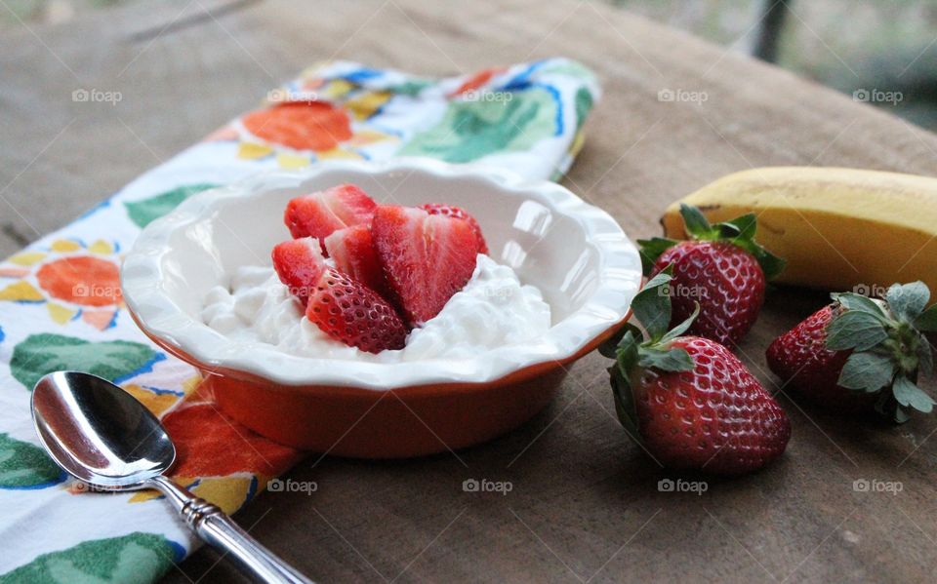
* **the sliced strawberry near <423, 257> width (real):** 30 millimeters.
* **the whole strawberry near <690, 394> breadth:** 34 millimeters.
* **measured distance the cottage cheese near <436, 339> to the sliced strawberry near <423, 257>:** 29 millimeters.
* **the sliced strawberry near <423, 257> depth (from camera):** 396 millimeters.
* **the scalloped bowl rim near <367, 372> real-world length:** 139 millimeters.
